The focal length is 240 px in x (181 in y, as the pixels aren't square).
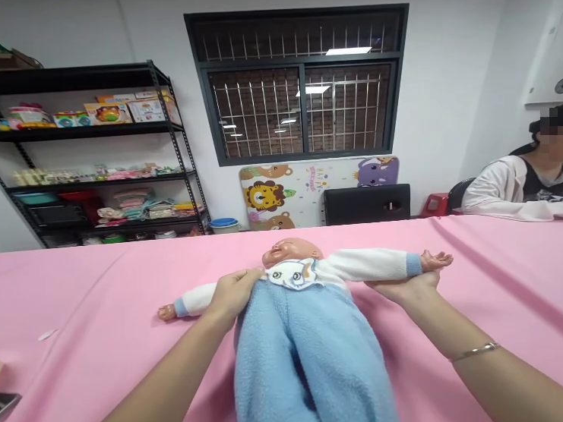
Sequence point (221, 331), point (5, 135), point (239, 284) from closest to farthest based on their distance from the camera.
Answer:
point (221, 331) < point (239, 284) < point (5, 135)

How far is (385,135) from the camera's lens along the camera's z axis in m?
2.493

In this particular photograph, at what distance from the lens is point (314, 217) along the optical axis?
2440 mm

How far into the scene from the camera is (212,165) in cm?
228.8

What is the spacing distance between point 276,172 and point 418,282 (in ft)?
6.796

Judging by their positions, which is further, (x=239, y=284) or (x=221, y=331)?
(x=239, y=284)

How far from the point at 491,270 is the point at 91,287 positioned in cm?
89.8

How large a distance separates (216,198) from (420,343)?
7.498 ft

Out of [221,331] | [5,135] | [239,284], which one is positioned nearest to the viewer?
[221,331]

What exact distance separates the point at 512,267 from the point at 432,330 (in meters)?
0.422

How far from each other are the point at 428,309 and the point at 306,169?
7.188ft

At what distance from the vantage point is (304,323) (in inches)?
10.79

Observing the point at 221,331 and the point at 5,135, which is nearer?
the point at 221,331

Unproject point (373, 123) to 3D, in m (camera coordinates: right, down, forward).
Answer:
(0.971, -1.212, 2.741)

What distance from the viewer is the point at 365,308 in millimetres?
397

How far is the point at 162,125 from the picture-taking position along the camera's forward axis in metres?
1.816

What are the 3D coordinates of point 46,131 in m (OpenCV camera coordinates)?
(-1.893, -0.833, 2.067)

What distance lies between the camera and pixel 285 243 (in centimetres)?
48.7

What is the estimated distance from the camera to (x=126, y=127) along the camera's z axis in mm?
1966

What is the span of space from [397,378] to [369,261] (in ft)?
0.646

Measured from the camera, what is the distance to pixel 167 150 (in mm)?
2283

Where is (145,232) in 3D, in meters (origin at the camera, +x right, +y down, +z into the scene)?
(-1.348, 0.290, 2.378)
